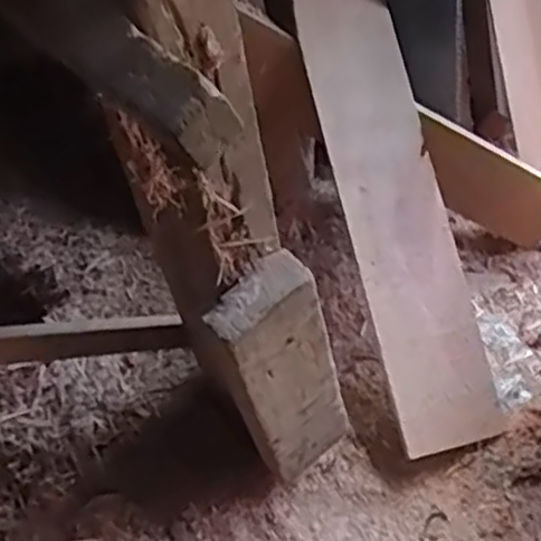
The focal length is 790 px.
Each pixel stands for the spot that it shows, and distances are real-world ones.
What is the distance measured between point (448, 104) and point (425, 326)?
30.5cm

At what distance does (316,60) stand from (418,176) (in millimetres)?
154

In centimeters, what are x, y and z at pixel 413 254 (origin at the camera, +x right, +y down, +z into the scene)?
(13.8, -1.6, 75.6)

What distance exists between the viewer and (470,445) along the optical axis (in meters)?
0.727

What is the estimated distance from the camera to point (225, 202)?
1.527 ft

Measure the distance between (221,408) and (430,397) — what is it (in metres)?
0.201

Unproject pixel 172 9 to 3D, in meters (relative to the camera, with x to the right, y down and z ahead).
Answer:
(-0.045, -0.121, 0.368)

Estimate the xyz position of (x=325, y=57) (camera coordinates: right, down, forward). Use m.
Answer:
(0.056, -0.214, 0.795)

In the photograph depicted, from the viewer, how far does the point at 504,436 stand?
73.6 cm

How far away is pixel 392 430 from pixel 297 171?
30.7cm

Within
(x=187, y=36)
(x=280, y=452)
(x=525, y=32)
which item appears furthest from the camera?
(x=525, y=32)

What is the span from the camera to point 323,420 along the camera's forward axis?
0.646m

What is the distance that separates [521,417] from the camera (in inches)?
29.47

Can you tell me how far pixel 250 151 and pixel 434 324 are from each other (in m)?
0.354

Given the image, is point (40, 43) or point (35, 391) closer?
point (35, 391)

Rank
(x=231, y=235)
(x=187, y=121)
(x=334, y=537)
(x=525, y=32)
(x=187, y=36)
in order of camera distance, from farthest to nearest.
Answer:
(x=525, y=32), (x=334, y=537), (x=231, y=235), (x=187, y=36), (x=187, y=121)

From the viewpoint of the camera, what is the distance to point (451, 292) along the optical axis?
0.758m

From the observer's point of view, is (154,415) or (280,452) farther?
(154,415)

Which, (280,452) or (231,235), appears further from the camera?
(280,452)

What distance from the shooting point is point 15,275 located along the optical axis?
83.9 centimetres

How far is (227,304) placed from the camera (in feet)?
1.678

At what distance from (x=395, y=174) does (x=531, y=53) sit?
0.916ft

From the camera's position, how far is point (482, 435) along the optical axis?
0.731 meters
